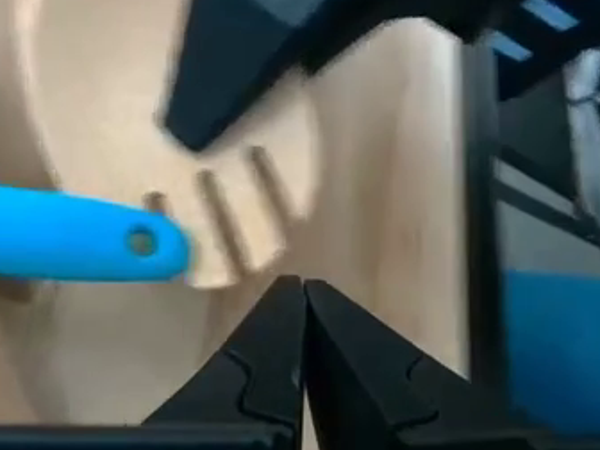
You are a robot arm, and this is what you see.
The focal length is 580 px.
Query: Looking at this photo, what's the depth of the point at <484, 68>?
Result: Around 10.9 inches.
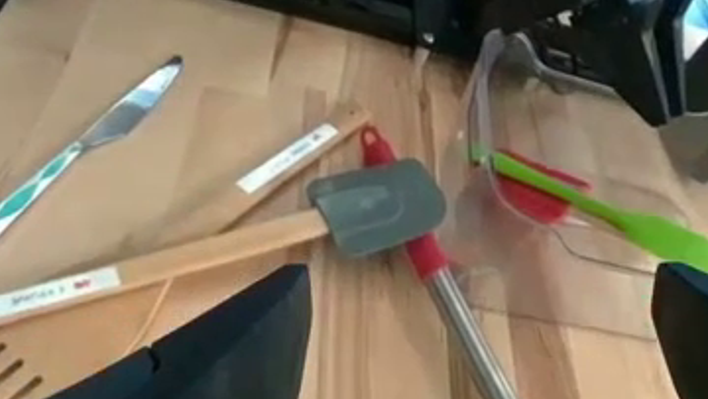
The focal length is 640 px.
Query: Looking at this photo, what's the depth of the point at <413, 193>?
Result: Around 16.7 inches.
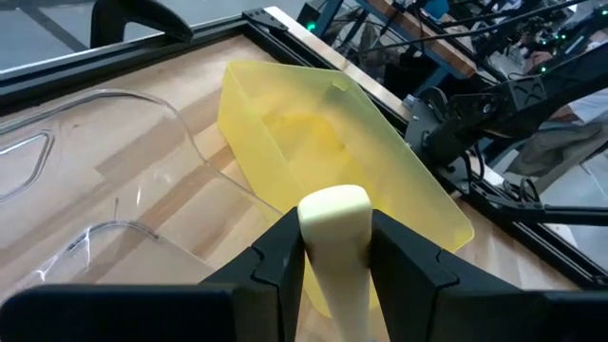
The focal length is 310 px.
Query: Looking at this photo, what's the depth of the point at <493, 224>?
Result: Around 20.0 inches.
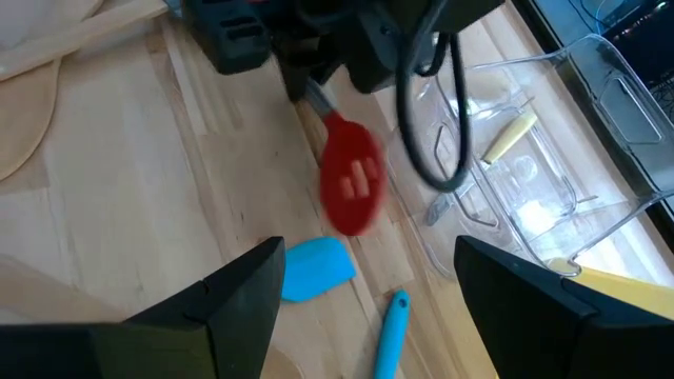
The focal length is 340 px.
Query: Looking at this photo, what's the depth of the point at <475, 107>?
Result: Around 15.8 inches.
